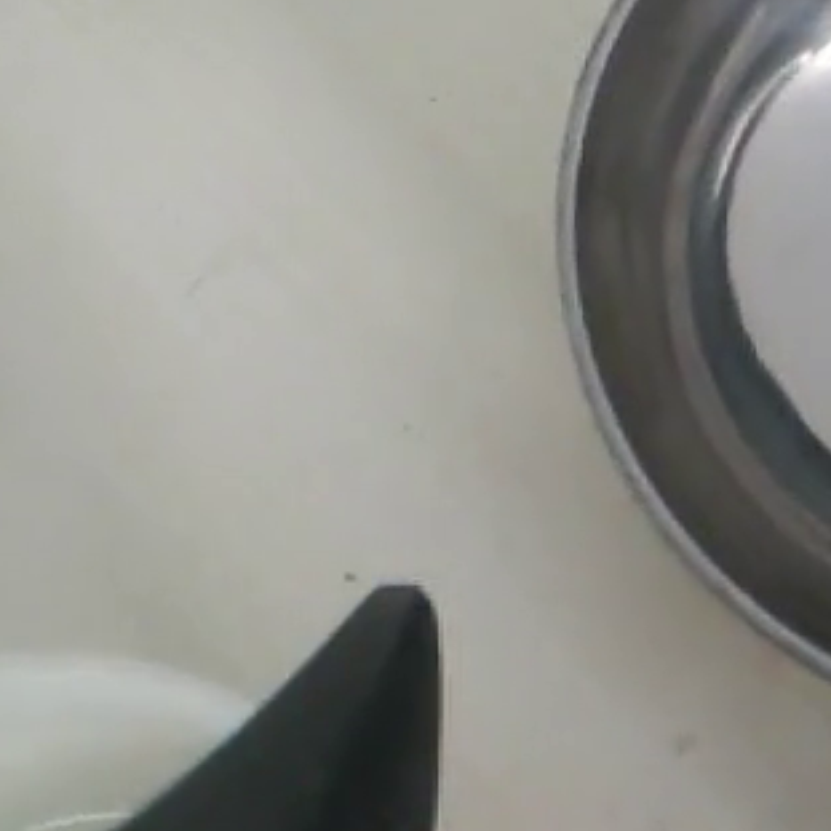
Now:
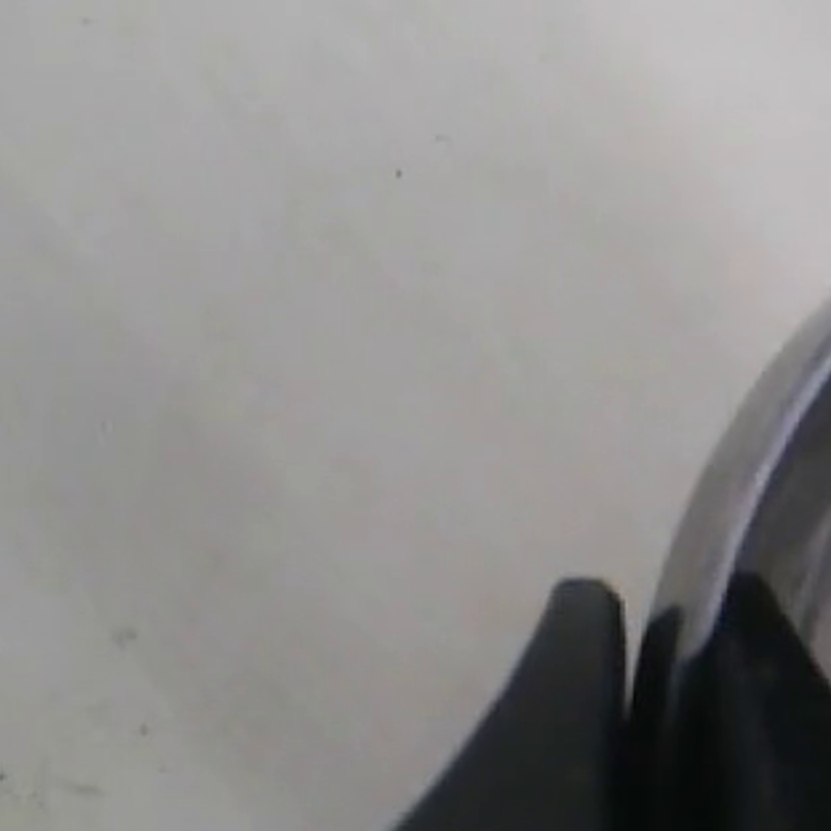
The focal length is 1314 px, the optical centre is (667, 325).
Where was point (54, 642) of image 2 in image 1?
[623, 741]
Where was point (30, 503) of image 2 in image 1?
[595, 591]
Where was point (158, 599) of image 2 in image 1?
[723, 698]
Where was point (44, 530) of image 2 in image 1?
[609, 619]
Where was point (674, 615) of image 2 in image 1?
on the gripper
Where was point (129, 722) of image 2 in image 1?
out of view
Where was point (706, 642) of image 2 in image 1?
on the gripper
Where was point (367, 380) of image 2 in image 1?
out of view
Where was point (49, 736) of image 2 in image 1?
out of view
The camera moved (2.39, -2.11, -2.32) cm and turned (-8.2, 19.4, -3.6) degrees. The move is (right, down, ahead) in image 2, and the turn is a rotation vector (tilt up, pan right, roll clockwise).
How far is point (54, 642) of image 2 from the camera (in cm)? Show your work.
Same point in image 1: (623, 741)
Lens distortion: small
Without the rotation = (623, 741) rotated by (8.2, -19.4, 3.6) degrees = (142, 545)
Disparity in y = 545 - 642 = -97 px
Pixels from centre = 545 - 325 = 220 px
Depth = (focal length * move down - pixels from centre * move ahead) / disparity = (1314 * (-2.11) - 220 * (-2.32)) / (-97) = (-2772.54 - (-510.4)) / (-97) = -2262.14 / (-97) = 23.3 cm
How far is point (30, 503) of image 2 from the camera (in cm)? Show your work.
Same point in image 1: (595, 591)
Lens distortion: small
Without the rotation = (595, 591) rotated by (8.2, -19.4, 3.6) degrees = (115, 391)
Disparity in y = 391 - 503 = -112 px
Pixels from centre = 391 - 325 = 66 px
Depth = (focal length * move down - pixels from centre * move ahead) / disparity = (1314 * (-2.11) - 66 * (-2.32)) / (-112) = (-2772.54 - (-153.12)) / (-112) = -2619.42 / (-112) = 23.4 cm
